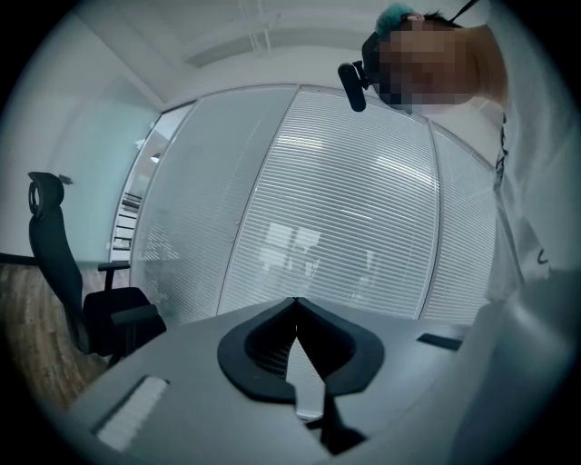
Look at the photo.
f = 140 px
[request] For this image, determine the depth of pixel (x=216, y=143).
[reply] Approximately 83.3 centimeters.
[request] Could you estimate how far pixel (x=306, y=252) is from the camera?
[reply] About 65.5 centimeters from the camera.
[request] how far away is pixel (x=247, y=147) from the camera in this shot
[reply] It's about 78.5 centimeters away.
